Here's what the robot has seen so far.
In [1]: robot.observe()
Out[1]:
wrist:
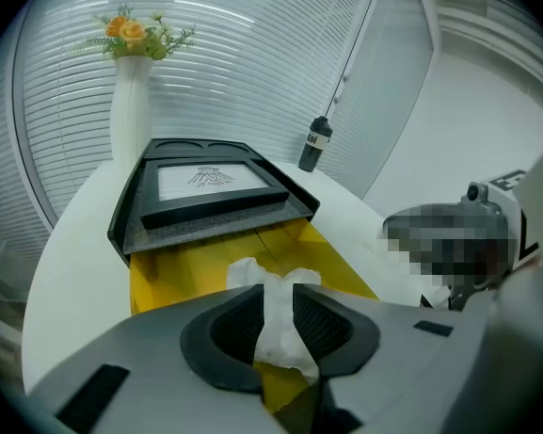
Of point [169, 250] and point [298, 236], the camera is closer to point [169, 250].
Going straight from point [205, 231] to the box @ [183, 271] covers 5.9 cm.
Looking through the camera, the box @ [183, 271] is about 12.7 cm away.
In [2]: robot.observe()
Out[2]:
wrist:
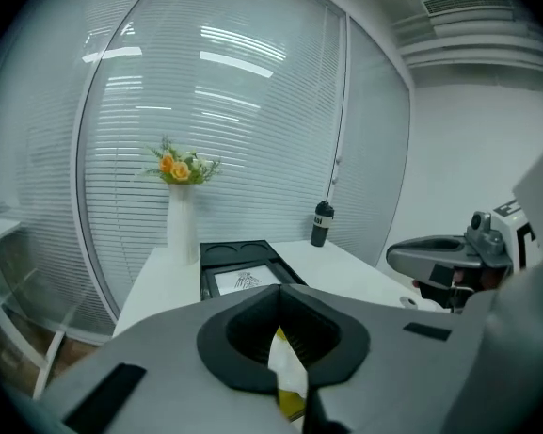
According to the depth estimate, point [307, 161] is 60.2 cm from the camera.
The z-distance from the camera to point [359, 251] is 100.7 cm.
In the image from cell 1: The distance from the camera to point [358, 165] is 87.4 cm.
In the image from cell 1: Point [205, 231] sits 11.1 cm from the camera.
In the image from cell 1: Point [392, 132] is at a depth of 83.3 cm.
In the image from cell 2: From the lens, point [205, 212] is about 49.5 cm away.
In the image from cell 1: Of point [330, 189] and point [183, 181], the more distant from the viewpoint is point [330, 189].
